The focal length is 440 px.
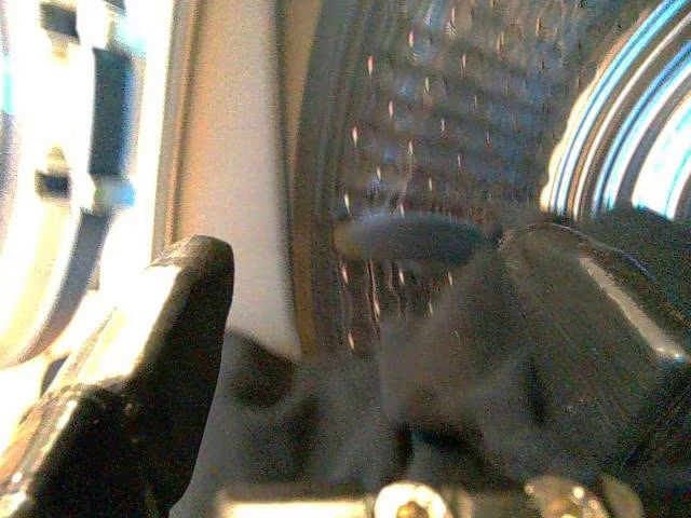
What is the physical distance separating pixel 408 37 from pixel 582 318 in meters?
0.321

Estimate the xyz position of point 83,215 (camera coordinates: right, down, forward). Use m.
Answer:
(-0.141, -0.021, 0.231)

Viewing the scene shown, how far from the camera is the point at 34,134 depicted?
23.0cm

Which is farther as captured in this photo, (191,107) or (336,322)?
(336,322)

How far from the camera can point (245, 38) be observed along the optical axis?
243 millimetres

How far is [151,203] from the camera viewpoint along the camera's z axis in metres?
0.229

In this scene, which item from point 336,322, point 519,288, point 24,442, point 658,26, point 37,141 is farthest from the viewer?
point 658,26

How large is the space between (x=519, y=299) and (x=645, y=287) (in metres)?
0.029

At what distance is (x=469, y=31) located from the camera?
1.273ft

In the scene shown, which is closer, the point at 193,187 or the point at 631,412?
the point at 631,412

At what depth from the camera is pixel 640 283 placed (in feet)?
0.217

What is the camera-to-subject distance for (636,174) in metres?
0.524

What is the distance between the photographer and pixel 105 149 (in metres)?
0.229

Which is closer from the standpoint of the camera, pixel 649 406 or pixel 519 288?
pixel 649 406

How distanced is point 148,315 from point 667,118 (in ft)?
2.018

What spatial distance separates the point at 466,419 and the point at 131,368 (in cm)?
7.0

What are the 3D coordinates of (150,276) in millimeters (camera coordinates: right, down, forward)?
(-31, 4, 69)

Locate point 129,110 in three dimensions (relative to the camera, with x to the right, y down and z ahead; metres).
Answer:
(-0.114, -0.076, 0.227)

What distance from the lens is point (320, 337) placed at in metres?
0.345

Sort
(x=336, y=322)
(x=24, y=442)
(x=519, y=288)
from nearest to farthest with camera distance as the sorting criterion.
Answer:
(x=24, y=442)
(x=519, y=288)
(x=336, y=322)

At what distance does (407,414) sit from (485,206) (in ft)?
1.449

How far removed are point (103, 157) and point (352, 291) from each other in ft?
0.657

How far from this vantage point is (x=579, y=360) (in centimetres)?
7.3
